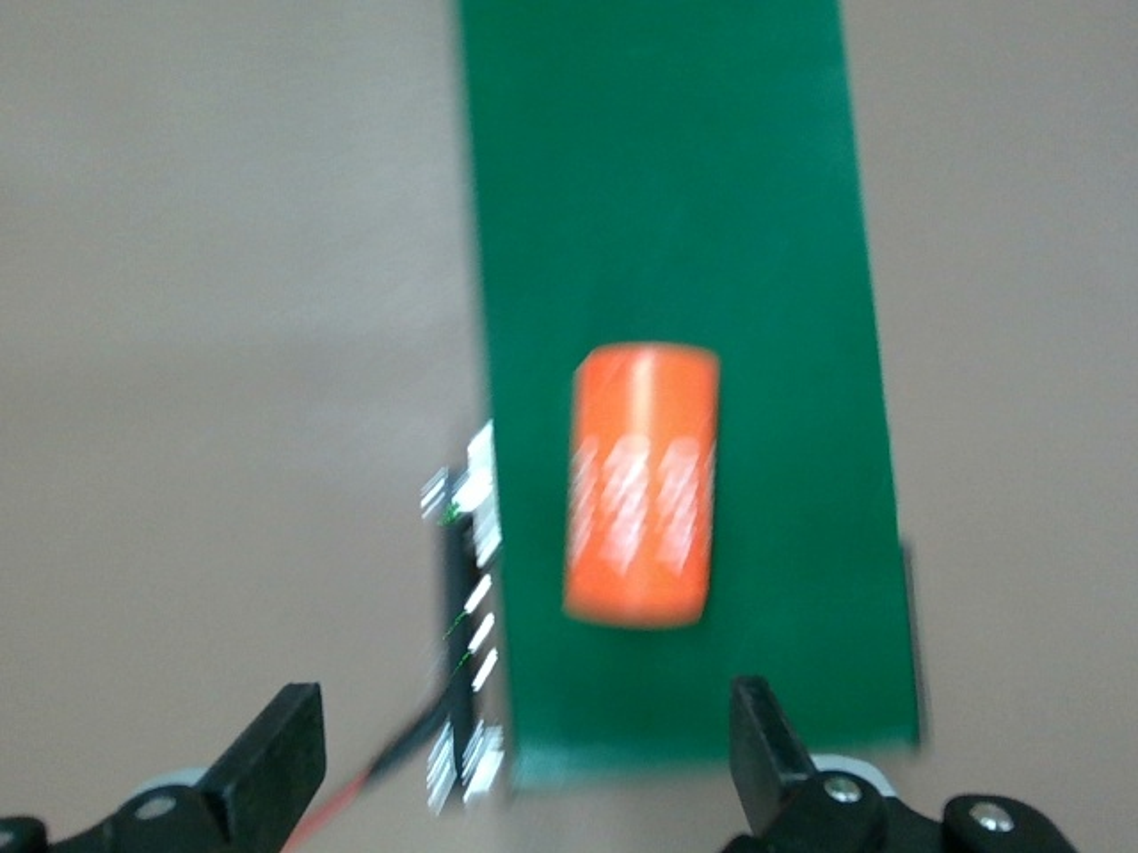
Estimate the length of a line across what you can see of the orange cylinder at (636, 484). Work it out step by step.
Actual size ≈ 5.2 cm
Opposite edges: (572, 481), (714, 489)
Size in the image = sqrt((714 - 572)^2 + (489 - 481)^2) = 142 px
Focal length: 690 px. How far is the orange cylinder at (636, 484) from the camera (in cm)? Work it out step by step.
Distance from the camera = focal length * actual size / size in the image = 690 * 5.2 / 142 = 25.3 cm
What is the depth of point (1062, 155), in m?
0.337
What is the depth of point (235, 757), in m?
0.117
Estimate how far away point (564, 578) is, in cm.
25.7
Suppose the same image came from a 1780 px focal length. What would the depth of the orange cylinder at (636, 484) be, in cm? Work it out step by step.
Distance from the camera = focal length * actual size / size in the image = 1780 * 5.2 / 142 = 65.2 cm
